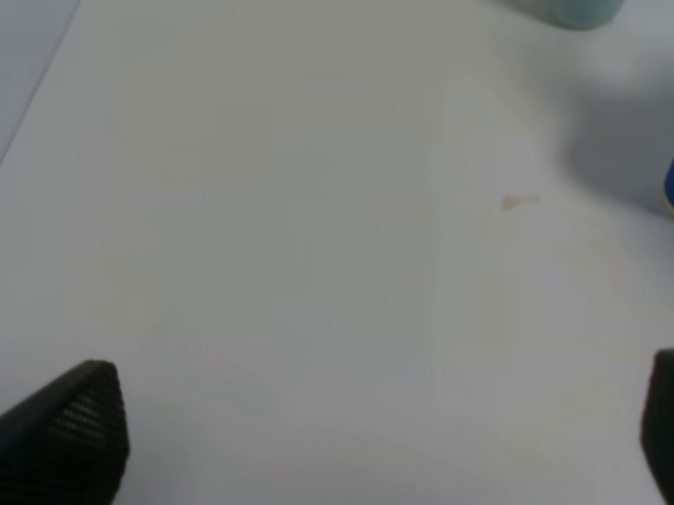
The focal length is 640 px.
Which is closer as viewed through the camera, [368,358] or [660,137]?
[368,358]

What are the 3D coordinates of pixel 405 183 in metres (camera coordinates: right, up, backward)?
(0.048, 0.045, -0.436)

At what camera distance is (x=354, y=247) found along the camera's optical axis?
0.403 meters

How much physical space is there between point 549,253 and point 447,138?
11.6 cm

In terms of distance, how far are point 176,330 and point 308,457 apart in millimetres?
106

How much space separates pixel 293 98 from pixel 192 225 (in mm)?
138

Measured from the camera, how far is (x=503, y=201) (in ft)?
1.395

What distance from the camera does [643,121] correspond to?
47.1 centimetres

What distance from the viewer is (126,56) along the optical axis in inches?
20.56

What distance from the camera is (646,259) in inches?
15.58

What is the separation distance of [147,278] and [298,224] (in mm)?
99

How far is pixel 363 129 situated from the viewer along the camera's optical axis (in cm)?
46.8

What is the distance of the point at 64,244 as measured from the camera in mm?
408

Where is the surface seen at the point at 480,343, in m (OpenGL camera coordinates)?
(0.081, -0.053, -0.361)

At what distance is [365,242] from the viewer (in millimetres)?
406

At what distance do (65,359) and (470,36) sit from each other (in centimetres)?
39.3

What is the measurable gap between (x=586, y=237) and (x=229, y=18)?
0.342 metres

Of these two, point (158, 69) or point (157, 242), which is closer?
point (157, 242)

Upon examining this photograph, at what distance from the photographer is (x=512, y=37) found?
0.529 metres

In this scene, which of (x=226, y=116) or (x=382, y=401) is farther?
(x=226, y=116)

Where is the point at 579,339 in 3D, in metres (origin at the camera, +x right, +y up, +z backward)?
(0.137, -0.051, -0.362)
